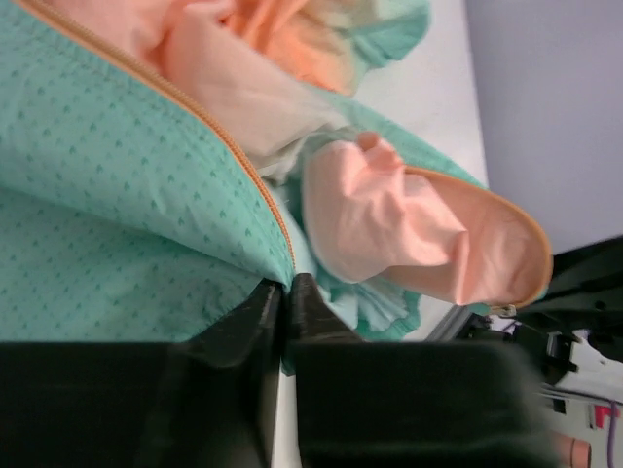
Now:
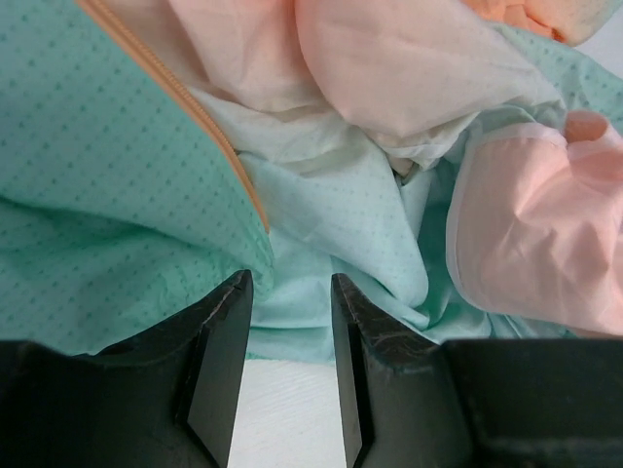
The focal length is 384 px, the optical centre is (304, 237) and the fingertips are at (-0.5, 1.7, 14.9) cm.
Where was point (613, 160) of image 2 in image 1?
[388, 156]
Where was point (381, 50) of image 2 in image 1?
[238, 97]
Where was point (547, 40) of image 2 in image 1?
[333, 93]
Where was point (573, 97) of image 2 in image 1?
[357, 125]
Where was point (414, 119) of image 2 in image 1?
[269, 142]
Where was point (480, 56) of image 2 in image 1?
[298, 99]
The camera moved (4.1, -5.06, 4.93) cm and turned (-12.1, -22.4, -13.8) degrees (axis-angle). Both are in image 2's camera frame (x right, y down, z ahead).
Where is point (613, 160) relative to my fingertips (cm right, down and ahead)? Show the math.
Match in image 1: (388, 156)
Lens distortion: small
With the camera's turn undone = (388, 156) rotated by (12.1, 22.4, 13.8) degrees = (619, 90)
Parallax in y = 90 - 160 = -70 px
Pixels from centre = 90 - 237 = -147 px
Depth = (focal length * move down - pixels from centre * move ahead) / parallax = (384 * (-5.06) - (-147) * 4.93) / (-70) = (-1943.04 - (-724.71)) / (-70) = -1218.33 / (-70) = 17.4 cm
Right of the camera: about 14.3 cm
Down from the camera: about -3.6 cm
Offset = (right, down, depth) - fingertips = (14.3, -3.6, 17.4) - (-0.5, 1.7, 14.9) = (14.8, -5.3, 2.5) cm
Between the fingers? no
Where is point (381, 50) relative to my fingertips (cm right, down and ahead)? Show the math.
Match in image 1: (238, 97)
Lens distortion: small
With the camera's turn undone = (238, 97) rotated by (12.1, 22.4, 13.8) degrees = (442, -5)
Parallax in x = 442 - 381 = 61 px
Pixels from centre = 442 - 304 = 138 px
Depth = (focal length * move right - pixels from centre * move ahead) / parallax = (384 * 4.1 - 138 * 4.93) / 61 = (1574.4 - 680.34) / 61 = 894.06 / 61 = 14.7 cm
Right of the camera = (x - centre x) * depth / focal length = (381 - 304) * 14.7 / 384 = 2.9 cm
Down from the camera = (y - centre y) * depth / focal length = (50 - 237) * 14.7 / 384 = -7.2 cm
Offset = (right, down, depth) - fingertips = (2.9, -7.2, 14.7) - (-0.5, 1.7, 14.9) = (3.4, -8.9, -0.2) cm
Between the fingers? no
